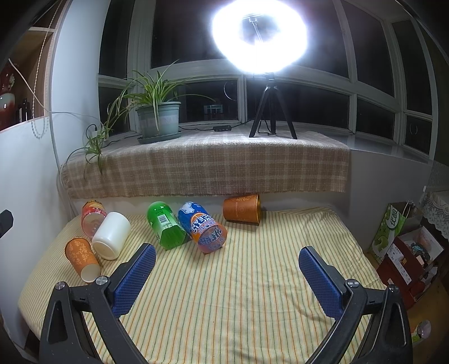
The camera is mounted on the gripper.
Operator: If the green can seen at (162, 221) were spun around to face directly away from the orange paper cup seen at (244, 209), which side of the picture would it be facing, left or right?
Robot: Left
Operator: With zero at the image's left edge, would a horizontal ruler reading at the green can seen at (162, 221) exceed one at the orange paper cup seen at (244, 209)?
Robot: No
